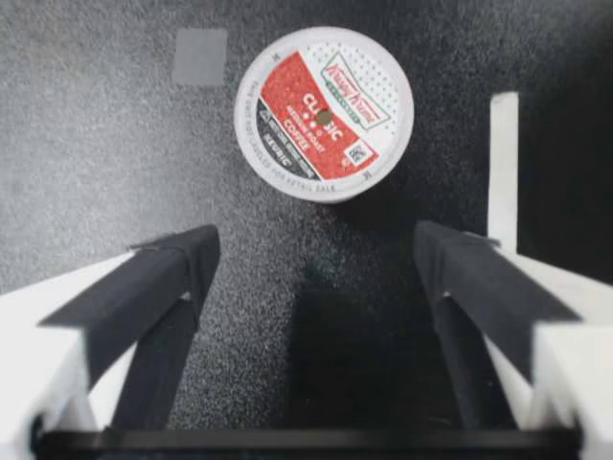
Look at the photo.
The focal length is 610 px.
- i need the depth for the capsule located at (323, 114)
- 17.3 cm.
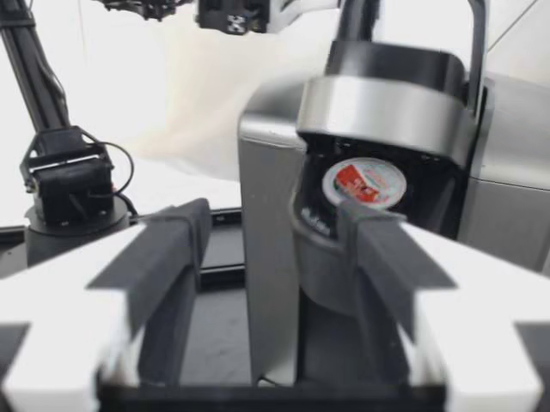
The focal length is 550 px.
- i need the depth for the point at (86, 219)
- 63.2 cm.
